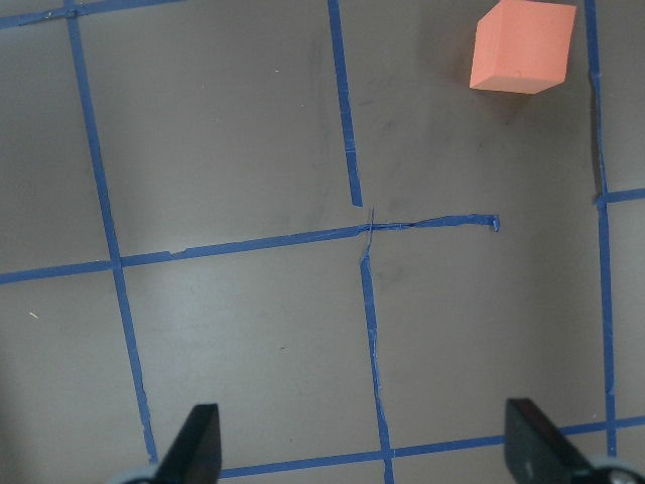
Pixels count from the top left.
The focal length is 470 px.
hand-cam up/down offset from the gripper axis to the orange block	Up 7.9 inches.
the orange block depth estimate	15.0 inches.
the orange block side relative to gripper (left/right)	Right.
